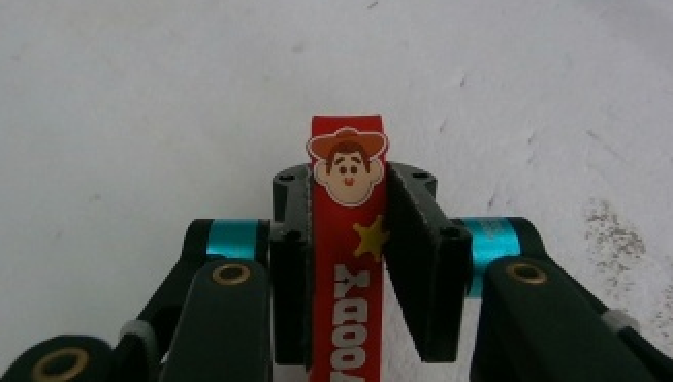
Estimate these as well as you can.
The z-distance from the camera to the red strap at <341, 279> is 9.2 cm.
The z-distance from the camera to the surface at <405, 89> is 14.8 cm.
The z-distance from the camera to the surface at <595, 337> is 5.8 cm.
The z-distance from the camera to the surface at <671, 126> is 15.2 cm.
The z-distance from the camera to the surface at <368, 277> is 9.3 cm.
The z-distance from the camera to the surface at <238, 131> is 13.8 cm.
